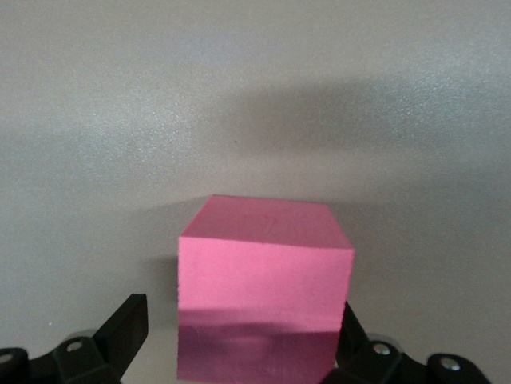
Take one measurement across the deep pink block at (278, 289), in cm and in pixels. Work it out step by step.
Physical size ≈ 5.9 cm
Endpoints: (178, 289), (347, 290)
Size in pixels = √((347 - 178)² + (290 - 289)²) = 169 px
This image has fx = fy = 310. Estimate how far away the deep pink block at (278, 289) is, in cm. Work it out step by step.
Depth = focal length × physical size / size in pixels = 310 × 5.9 / 169 = 10.8 cm
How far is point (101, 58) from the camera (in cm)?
14.8
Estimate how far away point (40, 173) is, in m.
0.162
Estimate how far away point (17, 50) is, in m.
0.148
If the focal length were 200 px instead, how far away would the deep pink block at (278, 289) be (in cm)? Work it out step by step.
Depth = focal length × physical size / size in pixels = 200 × 5.9 / 169 = 7.0 cm
